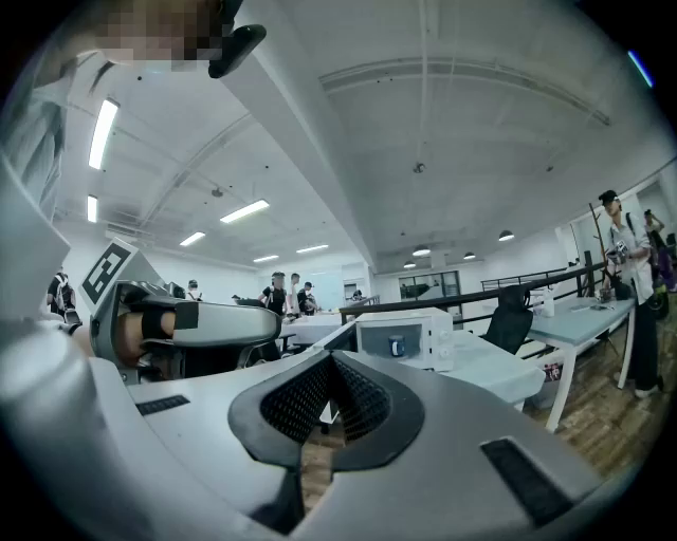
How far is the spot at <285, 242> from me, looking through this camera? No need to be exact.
6.0 m.
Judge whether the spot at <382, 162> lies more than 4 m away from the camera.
No.
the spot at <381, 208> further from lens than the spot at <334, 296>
No.
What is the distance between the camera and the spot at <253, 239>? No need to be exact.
5.5 m.
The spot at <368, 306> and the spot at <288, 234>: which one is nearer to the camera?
The spot at <368, 306>.
